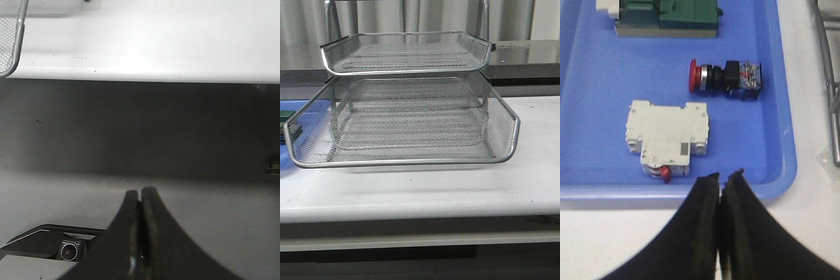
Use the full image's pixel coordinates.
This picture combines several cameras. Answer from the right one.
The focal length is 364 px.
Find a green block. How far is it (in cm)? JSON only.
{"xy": [670, 10], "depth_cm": 41.1}
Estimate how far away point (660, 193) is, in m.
0.316
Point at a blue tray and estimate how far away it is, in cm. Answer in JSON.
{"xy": [570, 88], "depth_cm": 38.0}
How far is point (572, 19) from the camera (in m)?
0.408
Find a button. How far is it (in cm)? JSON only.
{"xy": [726, 77], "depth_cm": 38.0}
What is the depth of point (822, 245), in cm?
33.6
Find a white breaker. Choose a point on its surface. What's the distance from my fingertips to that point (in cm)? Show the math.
Where the fingertips would meet: pixel (716, 221), depth ≈ 11.6 cm
White breaker: pixel (670, 139), depth ≈ 33.4 cm
Forward = object depth - fingertip depth = 33.4 - 11.6 = 21.8 cm
Right of the fingertips ≈ -4.4 cm
Down from the fingertips ≈ -1.3 cm
Distance = √(forward² + right² + down²) = √(21.8² + (-4.4)² + (-1.3)²) = 22.3 cm
